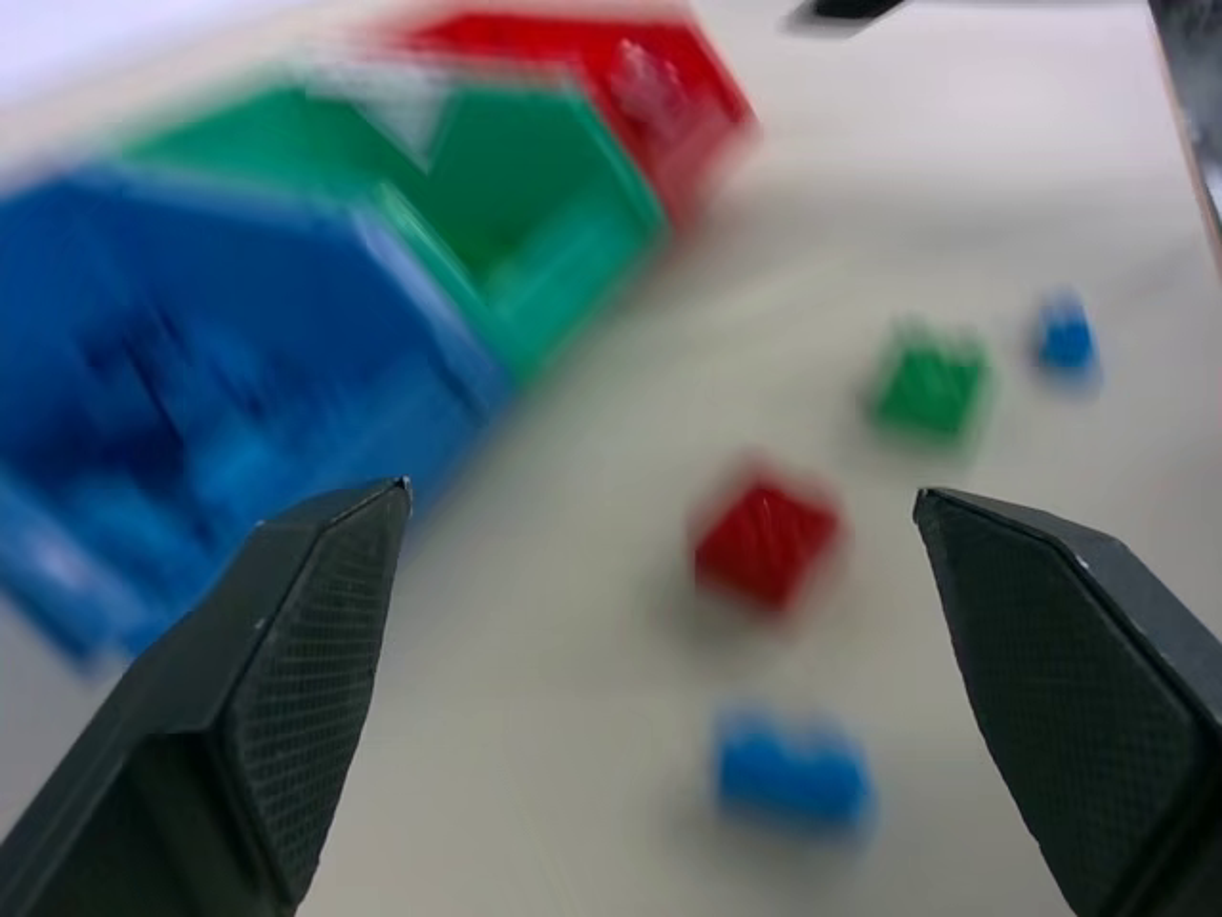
Prompt: Could you tell me whether the red block would fit into a gap 1 cm wide?
Response: no

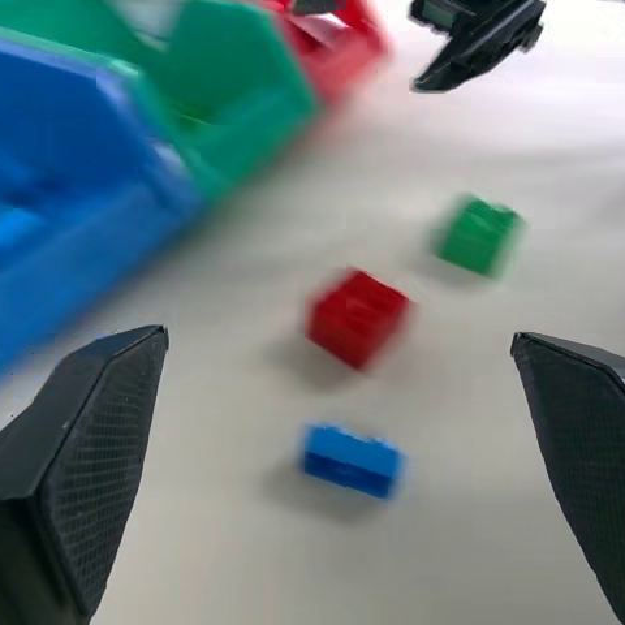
Prompt: Could you tell me whether the blue brick would fit into a gap 4.3 cm wide?
Response: yes

